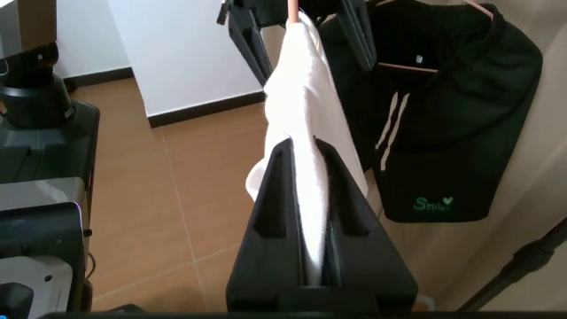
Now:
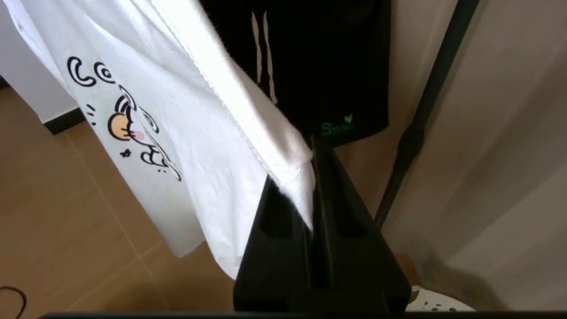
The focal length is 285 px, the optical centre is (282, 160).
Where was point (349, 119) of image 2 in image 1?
[448, 201]
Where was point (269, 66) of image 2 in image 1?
[392, 137]
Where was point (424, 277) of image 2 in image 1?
out of view
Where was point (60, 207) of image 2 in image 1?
[141, 193]
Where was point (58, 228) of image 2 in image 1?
[135, 211]
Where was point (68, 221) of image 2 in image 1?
[144, 208]
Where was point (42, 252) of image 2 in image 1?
[117, 229]
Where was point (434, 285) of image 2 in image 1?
out of view
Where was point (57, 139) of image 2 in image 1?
[152, 132]
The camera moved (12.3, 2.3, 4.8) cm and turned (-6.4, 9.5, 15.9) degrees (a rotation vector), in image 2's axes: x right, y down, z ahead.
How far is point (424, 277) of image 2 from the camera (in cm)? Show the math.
Match in image 1: out of view, so can't triangulate
Depth by eye ≈ 109.0 cm
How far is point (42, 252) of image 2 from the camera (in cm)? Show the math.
Match in image 1: (117, 229)
Lens distortion: too large to triangulate
Depth by eye ≈ 116.0 cm
